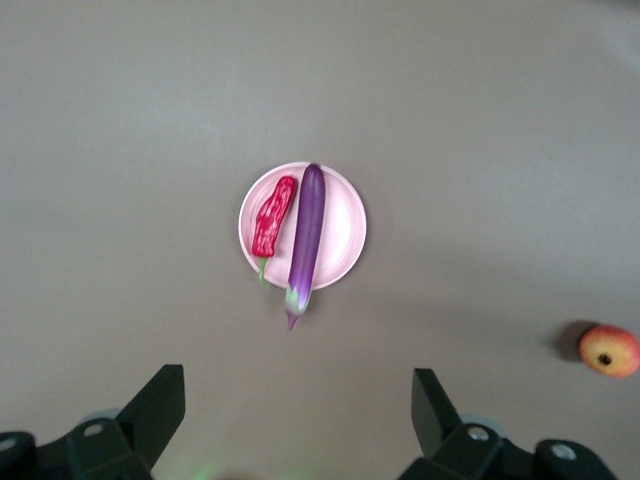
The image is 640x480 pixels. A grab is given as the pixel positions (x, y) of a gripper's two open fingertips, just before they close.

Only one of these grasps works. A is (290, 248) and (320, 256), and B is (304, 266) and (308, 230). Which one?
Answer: A

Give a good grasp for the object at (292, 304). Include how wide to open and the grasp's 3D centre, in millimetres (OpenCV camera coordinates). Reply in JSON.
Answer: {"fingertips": [[288, 245], [324, 251]], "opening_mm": 58, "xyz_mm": [-26, 6, 607]}

